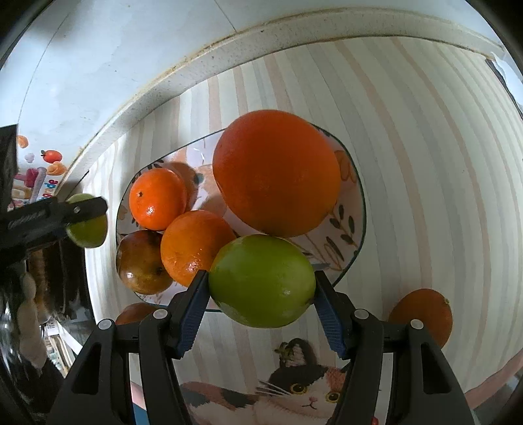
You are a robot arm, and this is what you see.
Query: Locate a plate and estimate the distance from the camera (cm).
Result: 354,209, 12.9 cm
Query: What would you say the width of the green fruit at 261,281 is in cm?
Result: Maybe 5.7 cm.
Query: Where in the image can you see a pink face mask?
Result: There isn't a pink face mask in this view.
